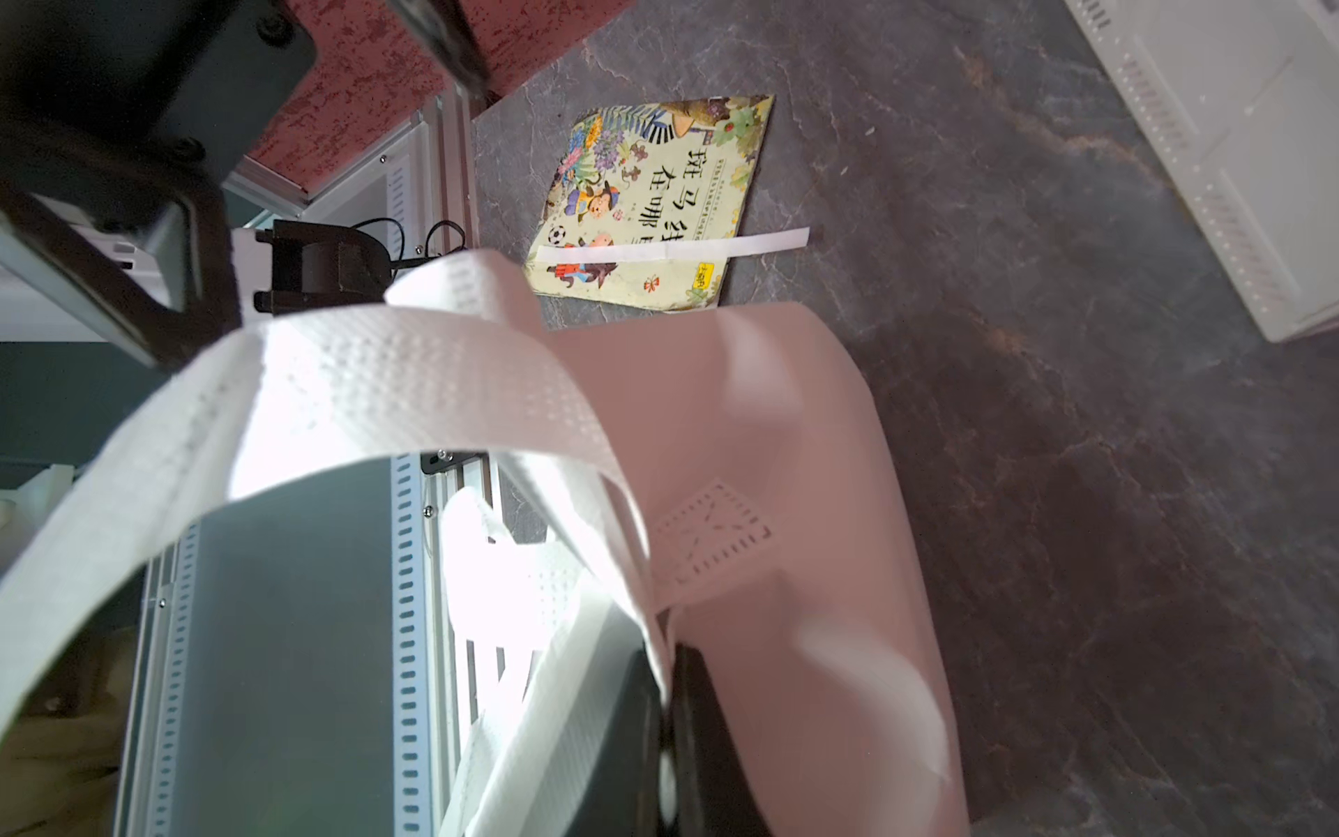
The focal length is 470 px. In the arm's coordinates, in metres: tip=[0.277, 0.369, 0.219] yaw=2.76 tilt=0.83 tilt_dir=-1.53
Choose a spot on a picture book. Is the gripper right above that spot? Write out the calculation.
Picture book: at (651, 197)
Spot straight below the gripper: (804, 596)
Gap right in the picture ≈ -0.096 m
Gap up in the picture ≈ 0.276 m
Picture right, in the arm's axes = (cos(yaw), sin(yaw)) = (cos(2.76), sin(2.76)) = (-0.928, 0.372)
Picture up, in the arm's axes = (-sin(yaw), cos(yaw)) = (-0.372, -0.928)
Move = gap right × picture right + gap up × picture up = -0.096 × (-0.928, 0.372) + 0.276 × (-0.372, -0.928) = (-0.014, -0.292) m
Target = tip + move = (0.277, 0.369) + (-0.014, -0.292) = (0.263, 0.077) m
Length of the move = √((-0.014)² + (-0.292)²) = 0.292 m
Lined up (within 0.02 m)? 0.292 ≥ 0.02, so no
